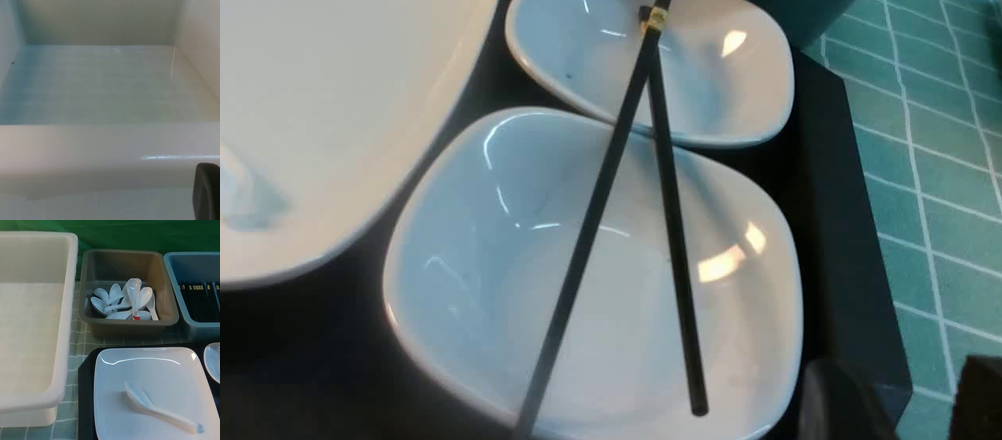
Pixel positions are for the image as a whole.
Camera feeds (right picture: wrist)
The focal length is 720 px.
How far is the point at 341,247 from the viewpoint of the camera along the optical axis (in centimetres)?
20.4

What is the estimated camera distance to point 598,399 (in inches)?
8.47

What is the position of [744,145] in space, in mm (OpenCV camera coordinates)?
(52, -29, 276)

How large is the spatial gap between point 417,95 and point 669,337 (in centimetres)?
13.3

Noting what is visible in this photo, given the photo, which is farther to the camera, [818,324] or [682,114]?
[682,114]

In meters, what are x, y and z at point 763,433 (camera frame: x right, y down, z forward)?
(0.040, 0.056, 0.186)

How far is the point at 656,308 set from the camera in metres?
0.245

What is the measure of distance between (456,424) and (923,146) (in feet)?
0.951

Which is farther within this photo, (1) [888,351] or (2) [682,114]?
(2) [682,114]

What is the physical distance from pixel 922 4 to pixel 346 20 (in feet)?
1.271

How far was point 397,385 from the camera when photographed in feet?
0.666

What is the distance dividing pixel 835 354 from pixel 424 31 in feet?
0.691

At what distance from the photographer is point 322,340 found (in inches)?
8.11

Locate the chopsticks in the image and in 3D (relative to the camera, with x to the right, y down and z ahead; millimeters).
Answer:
[669,190], at (21, -11, 259)

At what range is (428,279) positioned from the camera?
8.06 inches

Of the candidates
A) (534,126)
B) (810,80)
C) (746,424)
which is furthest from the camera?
(810,80)

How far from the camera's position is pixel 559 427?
179 millimetres

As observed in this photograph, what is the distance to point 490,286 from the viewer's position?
232mm
